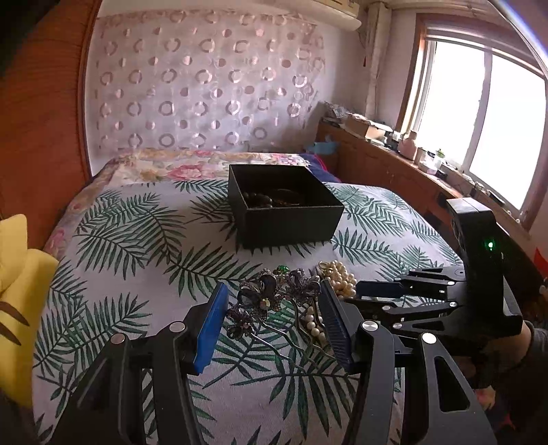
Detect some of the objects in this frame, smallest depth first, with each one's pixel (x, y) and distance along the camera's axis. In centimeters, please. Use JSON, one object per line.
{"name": "floral bedspread", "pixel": [134, 263], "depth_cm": 19.8}
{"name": "pearl bead necklace", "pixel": [343, 283], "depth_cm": 21.1}
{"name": "black square box", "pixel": [317, 220], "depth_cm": 25.4}
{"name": "floral bedspread", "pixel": [144, 165], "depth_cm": 99.1}
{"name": "cardboard box", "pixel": [357, 124], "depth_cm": 160.3}

